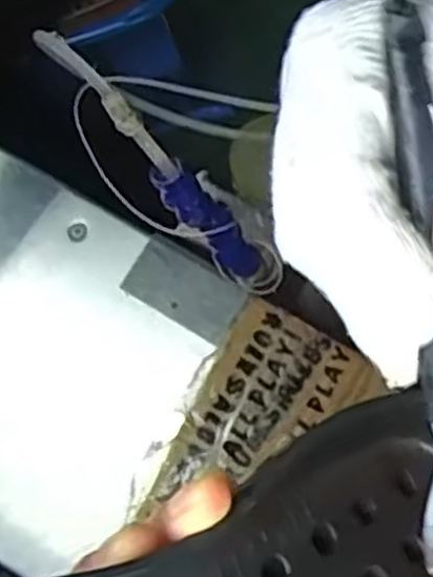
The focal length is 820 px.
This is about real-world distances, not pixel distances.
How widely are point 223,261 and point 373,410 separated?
321 millimetres

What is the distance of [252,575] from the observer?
0.217 m

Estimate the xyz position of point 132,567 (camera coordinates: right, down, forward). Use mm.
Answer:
(-18, 60, 197)

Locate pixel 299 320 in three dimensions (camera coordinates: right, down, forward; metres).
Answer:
(0.061, 0.022, 0.604)

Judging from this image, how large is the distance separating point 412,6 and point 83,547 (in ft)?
1.583

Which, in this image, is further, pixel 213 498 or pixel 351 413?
pixel 351 413

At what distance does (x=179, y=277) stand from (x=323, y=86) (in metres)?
0.393

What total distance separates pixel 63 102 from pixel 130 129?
511mm

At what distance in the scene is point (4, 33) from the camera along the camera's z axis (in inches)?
32.57

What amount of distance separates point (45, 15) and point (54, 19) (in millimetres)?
23

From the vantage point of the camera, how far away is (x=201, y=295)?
60.6cm

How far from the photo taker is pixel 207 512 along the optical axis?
0.688 ft

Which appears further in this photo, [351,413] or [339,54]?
[351,413]

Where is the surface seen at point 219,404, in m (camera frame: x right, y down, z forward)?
(0.003, 0.079, 0.599)

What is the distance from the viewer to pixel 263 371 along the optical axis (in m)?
0.598

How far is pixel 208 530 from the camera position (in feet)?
0.685

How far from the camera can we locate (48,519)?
600 millimetres

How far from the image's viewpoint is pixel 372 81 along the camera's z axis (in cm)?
20.9

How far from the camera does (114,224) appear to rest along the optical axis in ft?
2.051
